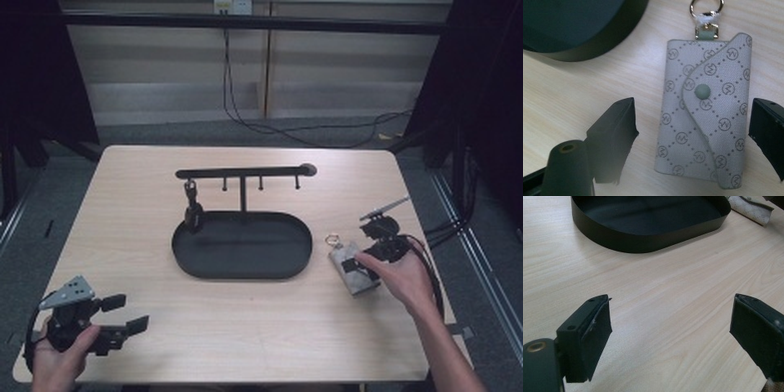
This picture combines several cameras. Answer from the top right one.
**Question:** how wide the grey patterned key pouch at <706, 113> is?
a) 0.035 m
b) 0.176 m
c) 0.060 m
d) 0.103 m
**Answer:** c

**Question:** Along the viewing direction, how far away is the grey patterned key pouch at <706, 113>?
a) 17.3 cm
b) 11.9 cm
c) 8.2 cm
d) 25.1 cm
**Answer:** b

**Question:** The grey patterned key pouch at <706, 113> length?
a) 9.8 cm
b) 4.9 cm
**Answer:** a

